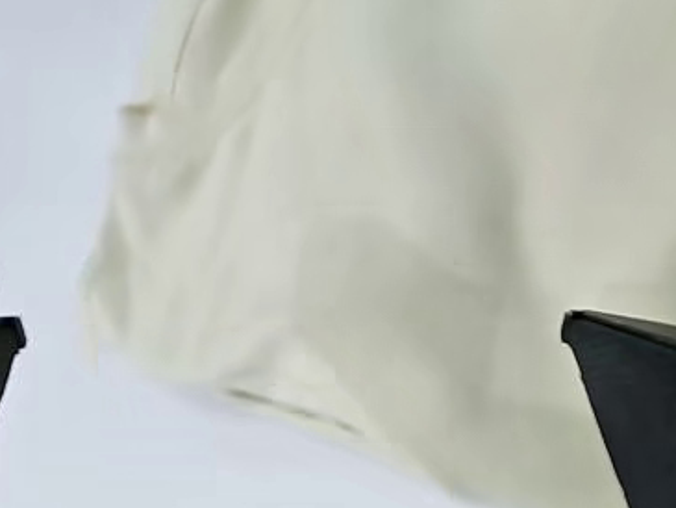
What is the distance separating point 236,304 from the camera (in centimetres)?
21.0

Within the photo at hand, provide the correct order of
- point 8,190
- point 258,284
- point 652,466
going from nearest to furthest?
point 652,466 → point 258,284 → point 8,190

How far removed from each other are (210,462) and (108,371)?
0.093 meters

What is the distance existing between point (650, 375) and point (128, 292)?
0.244 meters

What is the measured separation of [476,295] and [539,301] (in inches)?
0.63

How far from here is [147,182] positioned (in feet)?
0.909

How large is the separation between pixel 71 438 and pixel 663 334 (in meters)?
0.293

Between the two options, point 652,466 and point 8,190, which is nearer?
point 652,466

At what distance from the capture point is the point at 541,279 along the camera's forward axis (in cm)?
13.2

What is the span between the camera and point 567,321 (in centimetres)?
9.4

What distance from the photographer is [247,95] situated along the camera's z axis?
0.757ft

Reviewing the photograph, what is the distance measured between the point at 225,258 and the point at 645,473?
6.79 inches

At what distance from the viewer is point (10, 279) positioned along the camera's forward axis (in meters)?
0.387

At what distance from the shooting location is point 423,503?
142 mm

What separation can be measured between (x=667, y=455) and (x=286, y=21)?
20.0cm

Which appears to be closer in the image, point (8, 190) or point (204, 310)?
point (204, 310)

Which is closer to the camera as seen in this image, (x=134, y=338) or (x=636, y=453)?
(x=636, y=453)

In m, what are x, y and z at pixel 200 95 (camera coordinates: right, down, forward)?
(-0.060, -0.068, 0.255)

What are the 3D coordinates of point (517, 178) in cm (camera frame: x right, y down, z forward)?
(4.4, -1.8, 14.1)

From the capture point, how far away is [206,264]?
22.9 cm

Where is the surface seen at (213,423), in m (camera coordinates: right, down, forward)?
(-0.048, 0.065, 0.210)

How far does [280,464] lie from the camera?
182 mm

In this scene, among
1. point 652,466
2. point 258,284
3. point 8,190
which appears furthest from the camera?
point 8,190
